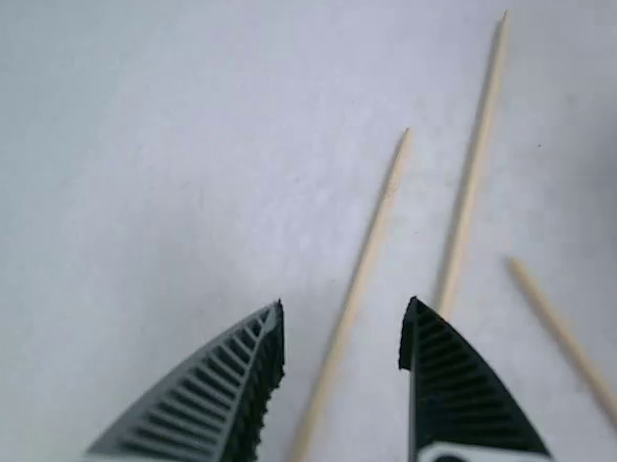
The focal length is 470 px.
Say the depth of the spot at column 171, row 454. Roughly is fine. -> ~8 centimetres.
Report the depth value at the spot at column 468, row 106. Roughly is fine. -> ~22 centimetres.
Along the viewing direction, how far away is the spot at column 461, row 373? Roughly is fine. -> ~10 centimetres.
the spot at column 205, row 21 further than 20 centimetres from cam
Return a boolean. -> True
